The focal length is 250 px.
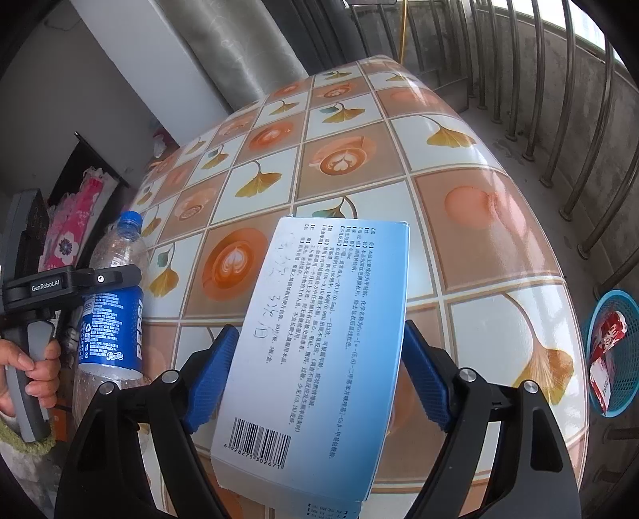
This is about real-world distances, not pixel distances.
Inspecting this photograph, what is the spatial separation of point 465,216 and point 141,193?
0.545 m

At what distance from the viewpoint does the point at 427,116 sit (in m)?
0.200

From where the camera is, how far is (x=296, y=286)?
10.1 centimetres

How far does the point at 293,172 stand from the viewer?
0.218 m

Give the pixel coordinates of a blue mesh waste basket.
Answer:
[616,351]

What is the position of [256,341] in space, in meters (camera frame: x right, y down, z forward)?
(-0.025, 0.032, 0.094)

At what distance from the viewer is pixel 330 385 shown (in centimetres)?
8.1

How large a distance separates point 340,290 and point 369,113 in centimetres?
22.9

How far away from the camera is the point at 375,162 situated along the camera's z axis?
186 millimetres

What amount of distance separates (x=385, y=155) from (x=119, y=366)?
27.4 centimetres

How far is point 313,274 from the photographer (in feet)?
0.334

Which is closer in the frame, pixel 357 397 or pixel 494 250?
pixel 357 397

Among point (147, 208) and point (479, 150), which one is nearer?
point (479, 150)

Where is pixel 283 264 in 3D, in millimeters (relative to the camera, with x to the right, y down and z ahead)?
(-15, 1, 107)

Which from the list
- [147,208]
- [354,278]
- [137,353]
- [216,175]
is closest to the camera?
[354,278]

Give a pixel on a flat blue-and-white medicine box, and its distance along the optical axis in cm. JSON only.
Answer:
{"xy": [323, 343], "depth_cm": 8.8}

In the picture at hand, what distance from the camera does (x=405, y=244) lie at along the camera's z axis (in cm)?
10.1

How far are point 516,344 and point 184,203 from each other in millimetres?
348

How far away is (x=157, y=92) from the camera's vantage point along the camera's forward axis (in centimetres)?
63.2
